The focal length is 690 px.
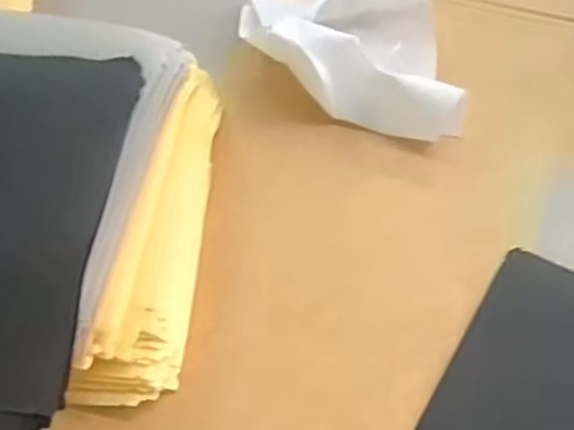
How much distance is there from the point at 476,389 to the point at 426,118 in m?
0.133

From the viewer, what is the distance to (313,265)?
324 millimetres

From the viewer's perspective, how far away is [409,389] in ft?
0.952

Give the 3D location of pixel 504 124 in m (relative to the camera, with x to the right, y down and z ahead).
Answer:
(0.111, -0.047, 0.345)

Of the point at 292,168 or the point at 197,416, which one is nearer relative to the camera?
the point at 197,416

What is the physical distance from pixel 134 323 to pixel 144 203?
53 millimetres

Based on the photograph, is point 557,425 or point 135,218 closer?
point 557,425

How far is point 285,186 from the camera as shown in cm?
34.7

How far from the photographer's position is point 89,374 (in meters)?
0.289

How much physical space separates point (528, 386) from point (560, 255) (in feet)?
0.209

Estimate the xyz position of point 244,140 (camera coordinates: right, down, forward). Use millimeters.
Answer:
(-21, -38, 364)

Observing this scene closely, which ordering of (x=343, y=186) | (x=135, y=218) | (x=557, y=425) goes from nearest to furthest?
(x=557, y=425)
(x=135, y=218)
(x=343, y=186)

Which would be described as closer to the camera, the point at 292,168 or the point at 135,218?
the point at 135,218

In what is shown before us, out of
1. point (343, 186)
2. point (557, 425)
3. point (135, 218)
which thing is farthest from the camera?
point (343, 186)

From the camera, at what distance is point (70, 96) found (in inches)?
15.76

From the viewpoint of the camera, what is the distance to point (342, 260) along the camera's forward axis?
324mm

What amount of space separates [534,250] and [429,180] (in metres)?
0.061

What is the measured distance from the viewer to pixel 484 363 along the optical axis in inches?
11.49

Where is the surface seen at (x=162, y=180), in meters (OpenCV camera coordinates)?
(-0.056, -0.015, 0.323)

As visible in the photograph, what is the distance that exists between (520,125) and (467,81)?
37 mm

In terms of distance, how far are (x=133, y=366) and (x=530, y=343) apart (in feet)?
0.555

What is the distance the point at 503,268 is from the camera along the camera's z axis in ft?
1.014

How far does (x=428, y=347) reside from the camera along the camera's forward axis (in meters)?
0.298
